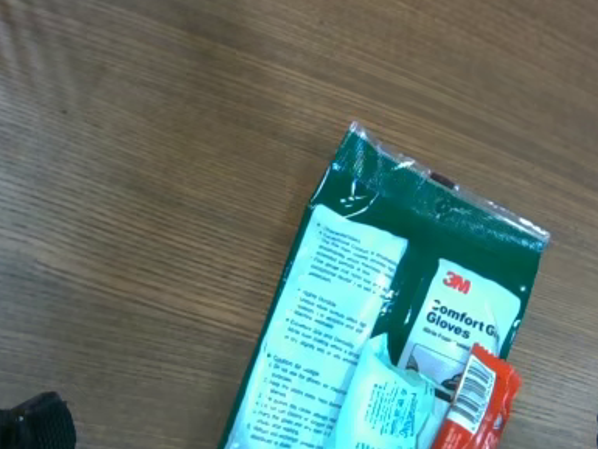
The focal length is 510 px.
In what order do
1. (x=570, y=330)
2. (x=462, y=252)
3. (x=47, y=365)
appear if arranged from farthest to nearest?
1. (x=570, y=330)
2. (x=462, y=252)
3. (x=47, y=365)

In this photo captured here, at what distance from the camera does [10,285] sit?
225 millimetres

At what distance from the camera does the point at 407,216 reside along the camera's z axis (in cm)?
26.1

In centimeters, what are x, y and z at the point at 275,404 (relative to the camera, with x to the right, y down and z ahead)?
(-1.0, 8.2, 22.8)

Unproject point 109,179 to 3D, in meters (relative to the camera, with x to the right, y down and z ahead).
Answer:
(-0.087, -0.021, 0.242)

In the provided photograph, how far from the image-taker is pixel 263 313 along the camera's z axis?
24.9 centimetres

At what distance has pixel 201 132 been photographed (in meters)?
0.257

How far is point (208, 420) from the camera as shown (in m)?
0.235

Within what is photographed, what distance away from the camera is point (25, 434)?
8.1 cm

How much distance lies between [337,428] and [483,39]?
247 millimetres

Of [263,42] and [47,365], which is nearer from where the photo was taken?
[47,365]

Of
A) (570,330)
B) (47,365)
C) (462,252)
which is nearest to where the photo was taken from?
(47,365)

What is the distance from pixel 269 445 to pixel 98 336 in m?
0.090

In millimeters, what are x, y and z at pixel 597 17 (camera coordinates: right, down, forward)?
(210, -145, 341)

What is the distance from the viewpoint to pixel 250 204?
0.843ft

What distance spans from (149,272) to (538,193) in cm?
23.1

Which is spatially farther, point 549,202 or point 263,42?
point 549,202

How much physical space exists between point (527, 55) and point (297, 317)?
0.752 feet

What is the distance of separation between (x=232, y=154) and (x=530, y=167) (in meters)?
0.184

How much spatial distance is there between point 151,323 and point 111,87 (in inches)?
4.48

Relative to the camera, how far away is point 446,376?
250mm

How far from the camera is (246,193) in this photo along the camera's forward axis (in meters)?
0.258

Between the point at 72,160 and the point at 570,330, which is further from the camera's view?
the point at 570,330
